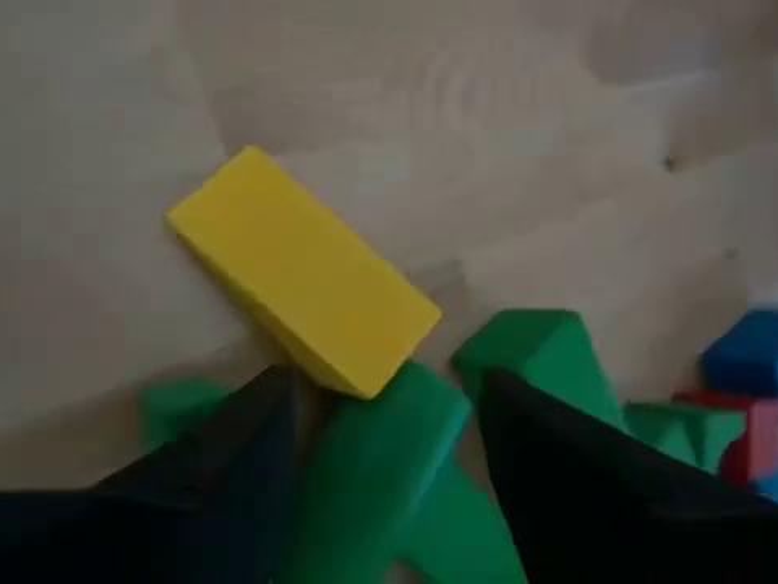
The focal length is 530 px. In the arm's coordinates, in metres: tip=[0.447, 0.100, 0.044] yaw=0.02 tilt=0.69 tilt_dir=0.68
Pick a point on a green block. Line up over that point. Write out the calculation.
Green block: pixel (373, 472)
Going straight down, the gripper lands at: (339, 375)
Gap right in the image ≈ 0.007 m
Gap up in the image ≈ -0.023 m
Image right, in the arm's axes = (cos(yaw), sin(yaw)) = (cos(0.02), sin(0.02)) = (1.000, 0.020)
Image up, in the arm's axes = (-sin(yaw), cos(yaw)) = (-0.020, 1.000)
Move = gap right · image right + gap up · image up = 0.007 · (1.000, 0.020) + (-0.023) · (-0.020, 1.000) = (0.007, -0.023) m
New position = tip + move = (0.447, 0.100) + (0.007, -0.023) = (0.454, 0.077) m
Distance to move = √(0.007² + (-0.023)²) = 0.024 m
Already lined up (within 0.02 m)? 0.024 ≥ 0.02, so no
